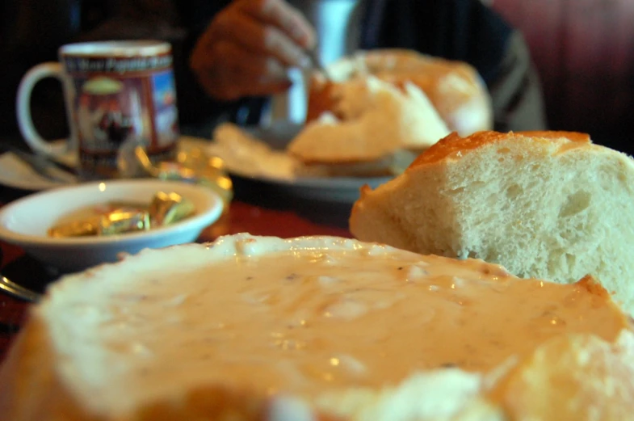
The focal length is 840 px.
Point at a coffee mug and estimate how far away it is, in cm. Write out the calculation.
Pixel: (109, 103)
Edges: (18, 118), (175, 92)
Apparent span = √((175 − 18)² + (118 − 92)²) = 159 px
True span ≈ 10.8 cm
Distance from the camera = focal length × true span ÷ apparent span = 840 × 10.8 ÷ 159 = 57.1 cm
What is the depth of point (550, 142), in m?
0.396
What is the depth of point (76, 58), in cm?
55.9
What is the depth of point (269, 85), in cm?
74.5
